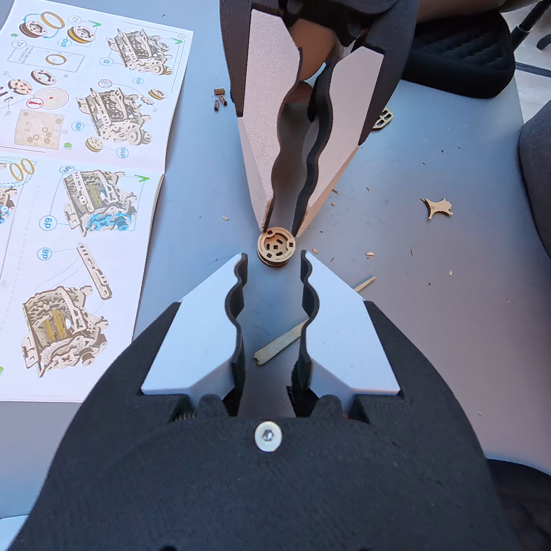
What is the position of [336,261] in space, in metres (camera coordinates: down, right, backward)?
(-0.011, 0.046, -0.174)

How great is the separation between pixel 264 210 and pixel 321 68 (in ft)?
0.614

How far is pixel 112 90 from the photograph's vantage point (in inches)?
7.08

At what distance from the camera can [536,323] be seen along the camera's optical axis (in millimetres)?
184

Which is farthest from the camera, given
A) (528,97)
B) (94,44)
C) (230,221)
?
(528,97)

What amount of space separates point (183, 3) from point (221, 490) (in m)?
0.353

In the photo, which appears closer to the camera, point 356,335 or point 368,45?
point 356,335

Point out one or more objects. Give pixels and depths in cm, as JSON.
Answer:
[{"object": "grey table", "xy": [432, 298], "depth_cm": 17.7}, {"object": "small round wooden wheel", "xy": [276, 246], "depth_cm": 16.5}, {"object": "thin wooden stick", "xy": [280, 345], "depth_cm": 15.1}, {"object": "open instruction booklet", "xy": [89, 208], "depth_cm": 15.3}]

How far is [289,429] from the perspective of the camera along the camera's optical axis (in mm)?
51

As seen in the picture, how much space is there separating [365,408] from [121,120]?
9.22 inches

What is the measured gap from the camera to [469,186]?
0.690 ft

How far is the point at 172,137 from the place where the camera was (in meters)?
0.182

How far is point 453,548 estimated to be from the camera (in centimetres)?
3.7

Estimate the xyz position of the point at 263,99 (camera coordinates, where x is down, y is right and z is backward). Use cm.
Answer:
(-8.8, -0.6, -11.6)

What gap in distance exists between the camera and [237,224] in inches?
6.72

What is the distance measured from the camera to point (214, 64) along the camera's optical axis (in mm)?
205

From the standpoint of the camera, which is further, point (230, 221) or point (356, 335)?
point (230, 221)

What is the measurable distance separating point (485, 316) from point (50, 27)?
419 millimetres
